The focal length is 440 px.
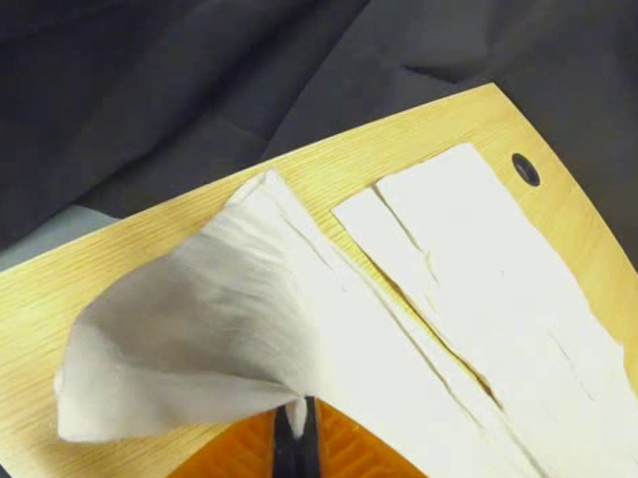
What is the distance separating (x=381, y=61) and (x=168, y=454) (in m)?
0.547

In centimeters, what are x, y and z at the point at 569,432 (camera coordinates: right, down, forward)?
(23.9, 20.9, 32.2)

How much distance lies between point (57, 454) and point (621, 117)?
699 millimetres

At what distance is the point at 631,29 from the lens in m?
0.379

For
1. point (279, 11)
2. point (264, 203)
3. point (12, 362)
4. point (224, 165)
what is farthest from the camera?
point (224, 165)

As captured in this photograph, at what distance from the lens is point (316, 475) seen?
9.6cm

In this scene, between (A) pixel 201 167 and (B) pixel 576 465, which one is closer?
(B) pixel 576 465

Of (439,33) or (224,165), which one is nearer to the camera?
(439,33)

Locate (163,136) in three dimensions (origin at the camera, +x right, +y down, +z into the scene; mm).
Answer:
(-254, -190, 657)

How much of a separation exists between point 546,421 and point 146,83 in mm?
637

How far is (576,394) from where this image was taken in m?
0.349

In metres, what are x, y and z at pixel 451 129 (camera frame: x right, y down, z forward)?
(0.148, -0.136, 0.448)

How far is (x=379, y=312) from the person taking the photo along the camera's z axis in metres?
0.291

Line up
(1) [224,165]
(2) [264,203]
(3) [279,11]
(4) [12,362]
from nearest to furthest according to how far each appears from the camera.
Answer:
(4) [12,362] < (2) [264,203] < (3) [279,11] < (1) [224,165]

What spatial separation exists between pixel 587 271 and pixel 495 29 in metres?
0.378

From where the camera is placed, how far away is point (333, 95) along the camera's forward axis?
1.893 feet

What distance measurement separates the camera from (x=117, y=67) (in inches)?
18.04

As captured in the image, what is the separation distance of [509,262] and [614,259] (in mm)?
307

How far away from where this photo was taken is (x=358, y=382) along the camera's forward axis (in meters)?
0.256

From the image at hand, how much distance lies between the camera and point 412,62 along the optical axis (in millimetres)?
525

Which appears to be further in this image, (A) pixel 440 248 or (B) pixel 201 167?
(B) pixel 201 167

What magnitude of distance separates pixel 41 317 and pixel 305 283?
0.157m

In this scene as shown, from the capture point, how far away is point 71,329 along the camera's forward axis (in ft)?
0.598
